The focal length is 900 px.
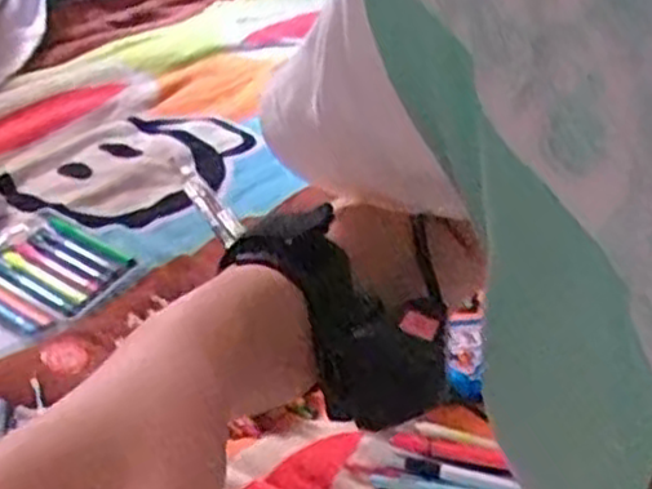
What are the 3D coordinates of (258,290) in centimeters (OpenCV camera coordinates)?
(-2.2, 1.5, 29.8)

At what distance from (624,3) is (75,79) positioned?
118.6cm

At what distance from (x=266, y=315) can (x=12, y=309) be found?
25.20 inches

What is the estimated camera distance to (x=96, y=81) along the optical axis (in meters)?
1.321

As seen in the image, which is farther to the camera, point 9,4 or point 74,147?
point 9,4

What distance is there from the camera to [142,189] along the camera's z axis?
109.9 cm

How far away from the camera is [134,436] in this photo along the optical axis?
8.81 inches

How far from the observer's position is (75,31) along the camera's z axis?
1.468 meters

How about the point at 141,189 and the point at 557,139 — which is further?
the point at 141,189

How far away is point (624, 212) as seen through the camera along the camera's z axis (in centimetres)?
26.9

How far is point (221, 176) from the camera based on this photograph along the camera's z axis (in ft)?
3.687

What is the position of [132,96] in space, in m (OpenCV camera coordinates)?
(-0.277, -0.213, 1.282)

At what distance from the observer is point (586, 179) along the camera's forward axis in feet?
0.912

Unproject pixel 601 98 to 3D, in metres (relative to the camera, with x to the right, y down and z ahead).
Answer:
(0.080, -0.043, 0.265)

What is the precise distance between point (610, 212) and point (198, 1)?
1.478 m

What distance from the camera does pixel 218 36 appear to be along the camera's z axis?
1511mm

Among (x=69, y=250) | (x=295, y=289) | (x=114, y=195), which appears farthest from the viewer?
(x=114, y=195)

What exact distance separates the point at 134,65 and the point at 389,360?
114.1cm

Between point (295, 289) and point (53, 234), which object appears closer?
point (295, 289)

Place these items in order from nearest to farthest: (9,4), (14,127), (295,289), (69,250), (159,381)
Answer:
(159,381) < (295,289) < (69,250) < (14,127) < (9,4)

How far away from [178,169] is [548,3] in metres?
0.912

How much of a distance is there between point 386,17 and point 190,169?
0.857 meters

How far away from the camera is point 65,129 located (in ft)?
3.954
